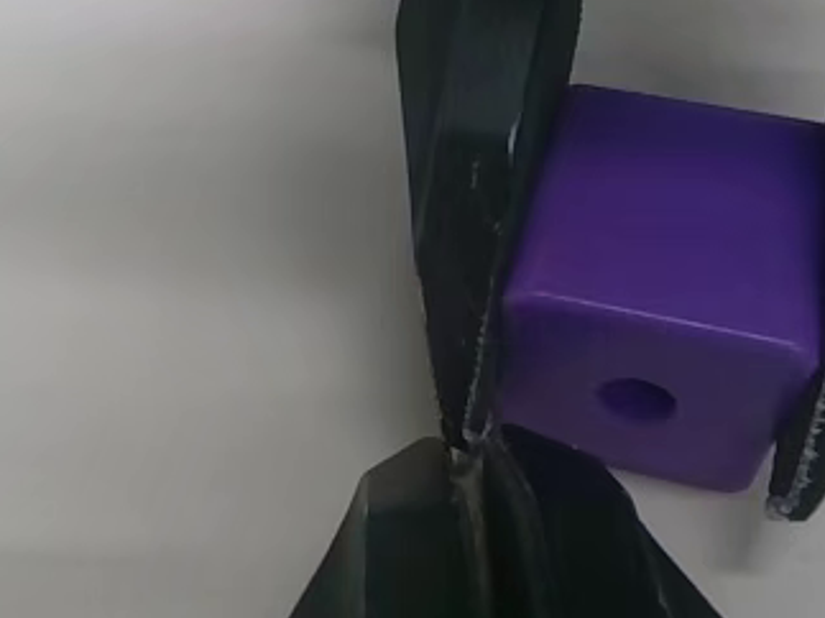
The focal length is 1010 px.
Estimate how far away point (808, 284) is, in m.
0.091
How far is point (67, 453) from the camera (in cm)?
11.7
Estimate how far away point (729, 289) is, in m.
0.090
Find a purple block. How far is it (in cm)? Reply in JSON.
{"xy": [680, 307], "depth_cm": 8.9}
